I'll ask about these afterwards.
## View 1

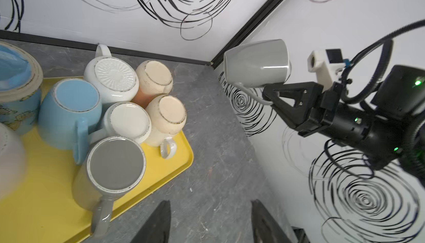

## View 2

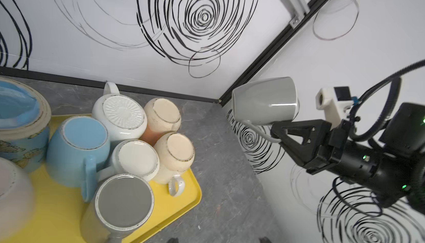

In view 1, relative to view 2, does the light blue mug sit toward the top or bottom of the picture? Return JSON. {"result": "top"}
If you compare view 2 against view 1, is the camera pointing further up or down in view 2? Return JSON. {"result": "up"}
